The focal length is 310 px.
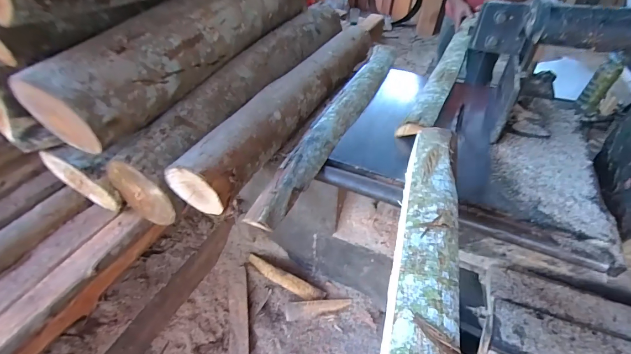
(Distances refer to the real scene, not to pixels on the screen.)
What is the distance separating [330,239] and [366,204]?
20.6 cm

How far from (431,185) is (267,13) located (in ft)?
3.055

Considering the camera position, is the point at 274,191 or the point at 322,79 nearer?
the point at 274,191

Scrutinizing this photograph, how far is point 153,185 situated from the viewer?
0.809m

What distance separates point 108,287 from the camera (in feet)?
3.129

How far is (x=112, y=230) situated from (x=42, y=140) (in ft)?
0.996

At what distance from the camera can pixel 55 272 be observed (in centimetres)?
87.9

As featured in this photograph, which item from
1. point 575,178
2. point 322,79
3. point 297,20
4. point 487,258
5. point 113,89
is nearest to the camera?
point 113,89

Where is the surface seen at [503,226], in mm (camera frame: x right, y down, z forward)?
(427, 114, 708)

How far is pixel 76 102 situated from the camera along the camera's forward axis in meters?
0.672

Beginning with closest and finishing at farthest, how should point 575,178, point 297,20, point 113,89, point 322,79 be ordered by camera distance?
point 113,89 → point 575,178 → point 322,79 → point 297,20

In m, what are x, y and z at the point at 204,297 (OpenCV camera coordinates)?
(-0.442, 0.481, 1.240)

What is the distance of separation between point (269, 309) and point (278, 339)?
11.9cm

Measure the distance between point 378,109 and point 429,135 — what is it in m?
0.364

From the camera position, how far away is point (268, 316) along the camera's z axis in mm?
1274

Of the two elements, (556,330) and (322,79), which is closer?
(556,330)

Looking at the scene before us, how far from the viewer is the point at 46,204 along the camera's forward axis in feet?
3.244

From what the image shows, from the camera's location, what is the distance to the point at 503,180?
797 mm

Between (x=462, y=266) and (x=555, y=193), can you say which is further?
(x=462, y=266)

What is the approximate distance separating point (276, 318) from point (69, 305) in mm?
706

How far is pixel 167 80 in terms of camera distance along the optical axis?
2.768ft

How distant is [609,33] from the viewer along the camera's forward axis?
0.492 metres

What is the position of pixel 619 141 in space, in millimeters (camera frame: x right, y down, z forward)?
(900, -106, 921)
